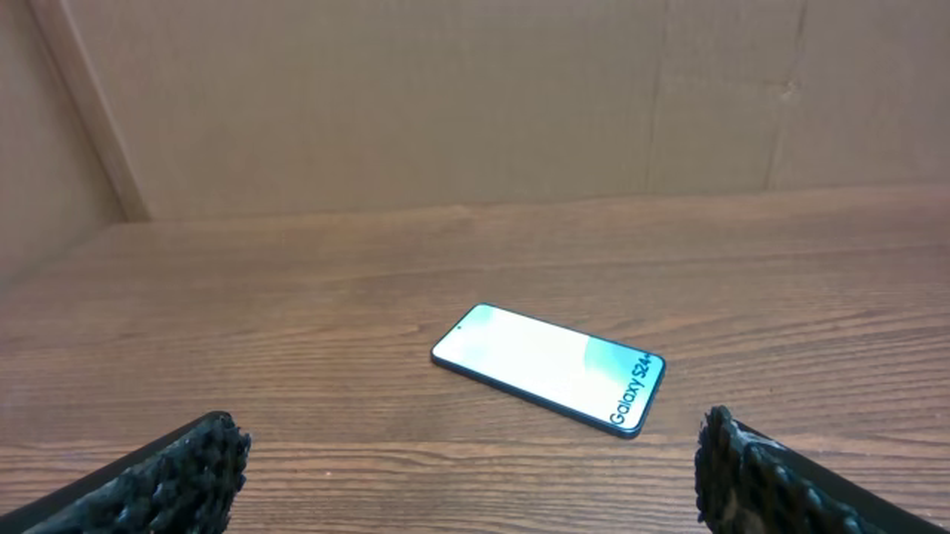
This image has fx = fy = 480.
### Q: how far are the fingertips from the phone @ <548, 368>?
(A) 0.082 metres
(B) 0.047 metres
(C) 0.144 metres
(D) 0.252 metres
D

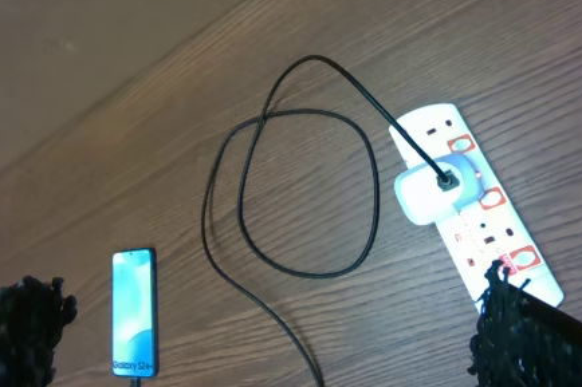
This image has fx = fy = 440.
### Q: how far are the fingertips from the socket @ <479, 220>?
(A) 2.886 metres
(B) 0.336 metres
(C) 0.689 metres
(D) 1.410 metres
B

